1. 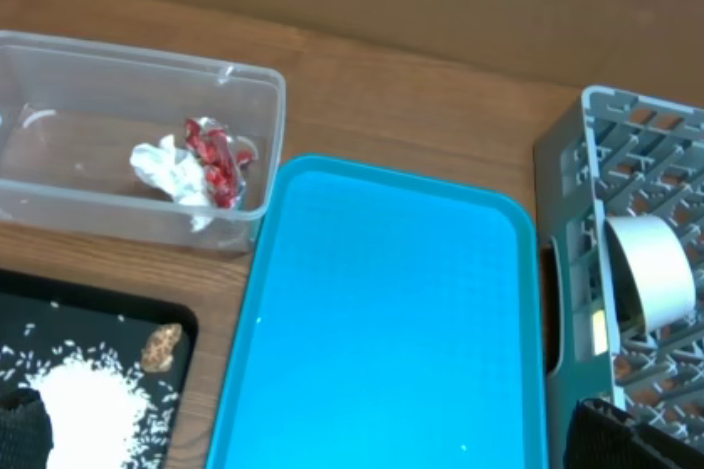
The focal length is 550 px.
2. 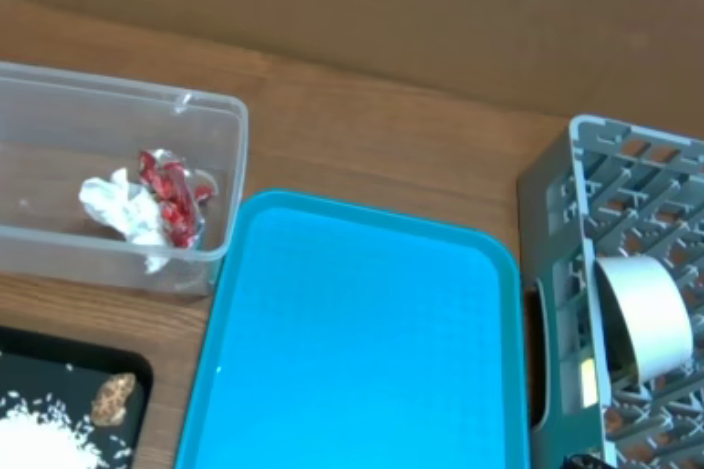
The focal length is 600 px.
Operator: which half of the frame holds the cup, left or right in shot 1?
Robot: right
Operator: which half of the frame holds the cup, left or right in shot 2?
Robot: right
